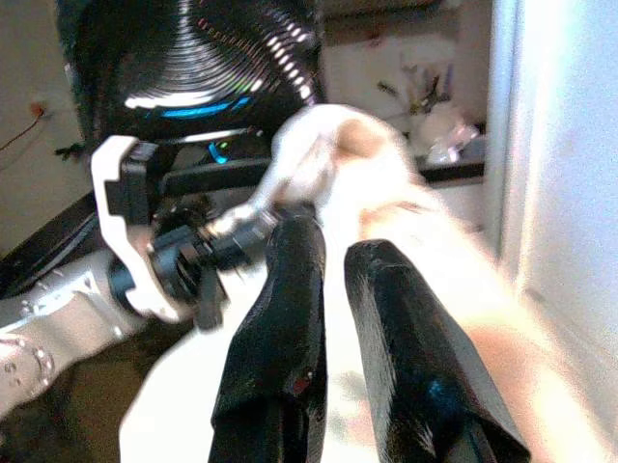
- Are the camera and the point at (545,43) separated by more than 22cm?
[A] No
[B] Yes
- B
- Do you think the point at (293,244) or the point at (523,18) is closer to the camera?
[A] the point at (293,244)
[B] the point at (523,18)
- A
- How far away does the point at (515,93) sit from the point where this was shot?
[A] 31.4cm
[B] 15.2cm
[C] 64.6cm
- A
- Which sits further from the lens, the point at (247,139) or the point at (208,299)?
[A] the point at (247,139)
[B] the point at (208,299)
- A
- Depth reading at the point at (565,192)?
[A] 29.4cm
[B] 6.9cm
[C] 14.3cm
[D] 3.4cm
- A
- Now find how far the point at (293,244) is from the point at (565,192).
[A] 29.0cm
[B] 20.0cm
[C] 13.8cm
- A
